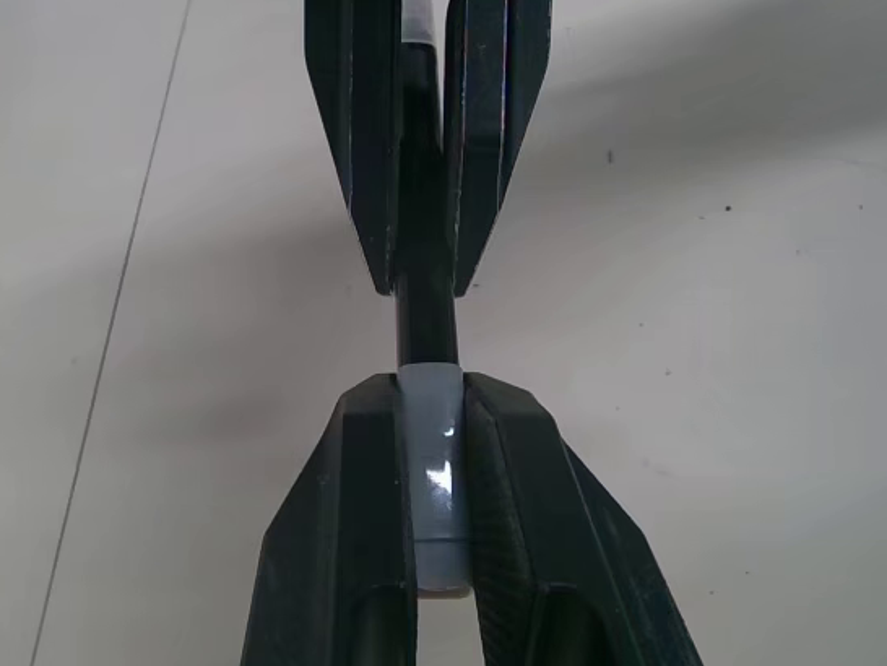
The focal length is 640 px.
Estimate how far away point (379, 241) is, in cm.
10.6
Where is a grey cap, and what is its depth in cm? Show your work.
Position in the image: (432, 470)
Endpoints: (428, 362), (450, 595)
Size in pixels = √((450 - 428)² + (595 - 362)²) = 234 px
True size ≈ 3.2 cm
Depth = focal length · true size / size in pixels = 640 · 3.2 / 234 = 8.8 cm
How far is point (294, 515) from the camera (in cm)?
6.9
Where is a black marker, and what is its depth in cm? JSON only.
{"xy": [423, 302], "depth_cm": 10.1}
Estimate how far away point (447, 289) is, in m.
0.10
